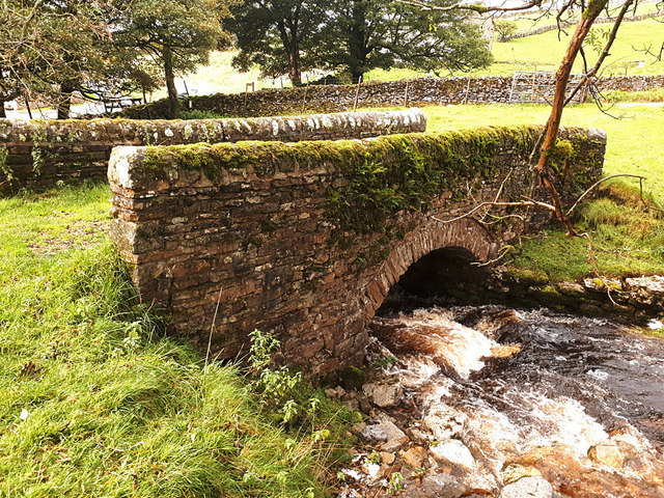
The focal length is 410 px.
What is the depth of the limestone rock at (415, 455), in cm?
493.4
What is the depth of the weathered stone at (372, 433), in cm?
520.7
